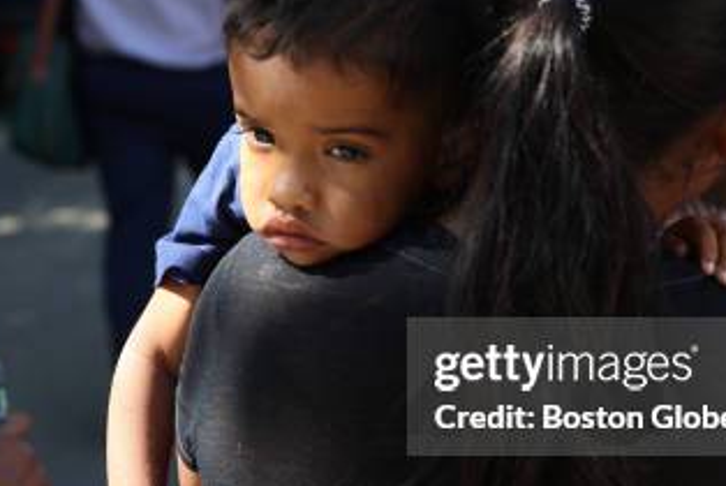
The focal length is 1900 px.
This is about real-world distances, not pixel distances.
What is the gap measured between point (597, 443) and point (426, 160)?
271 millimetres

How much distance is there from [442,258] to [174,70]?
11.7 feet

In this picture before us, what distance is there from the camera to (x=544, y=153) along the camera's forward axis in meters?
1.42

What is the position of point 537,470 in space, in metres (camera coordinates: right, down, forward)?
(0.13, 0.17, 1.44)

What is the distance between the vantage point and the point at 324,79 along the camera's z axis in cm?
151

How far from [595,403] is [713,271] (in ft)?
0.51

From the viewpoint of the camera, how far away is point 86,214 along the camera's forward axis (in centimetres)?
851

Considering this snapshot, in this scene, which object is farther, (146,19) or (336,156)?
(146,19)

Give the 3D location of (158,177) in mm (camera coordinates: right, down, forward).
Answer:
(-547, -176, 5054)

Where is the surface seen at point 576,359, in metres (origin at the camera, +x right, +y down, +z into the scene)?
(0.16, 0.09, 1.45)

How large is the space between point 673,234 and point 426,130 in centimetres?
24

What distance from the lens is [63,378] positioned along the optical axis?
20.0 feet

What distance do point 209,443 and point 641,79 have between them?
458mm

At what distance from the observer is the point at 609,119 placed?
1.45m

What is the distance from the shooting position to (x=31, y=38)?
17.0 ft

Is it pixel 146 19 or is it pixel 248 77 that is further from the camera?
pixel 146 19

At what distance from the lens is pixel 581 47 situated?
145 centimetres

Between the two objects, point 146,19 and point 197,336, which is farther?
point 146,19

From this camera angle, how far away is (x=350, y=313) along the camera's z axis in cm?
147

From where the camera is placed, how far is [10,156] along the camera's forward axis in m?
9.98

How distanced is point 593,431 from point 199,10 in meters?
3.68
